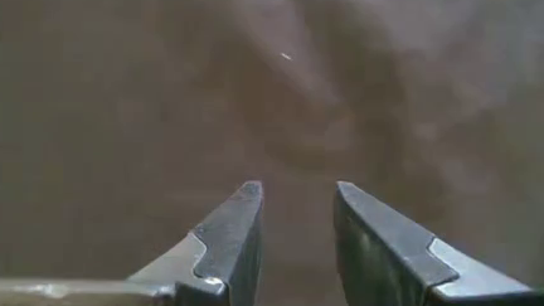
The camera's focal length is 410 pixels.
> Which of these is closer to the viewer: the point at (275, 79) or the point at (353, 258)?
point at (353, 258)
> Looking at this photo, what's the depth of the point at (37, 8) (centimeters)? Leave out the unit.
14.7
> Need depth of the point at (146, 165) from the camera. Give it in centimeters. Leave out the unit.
14.3
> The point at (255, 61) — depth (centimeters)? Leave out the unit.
15.3
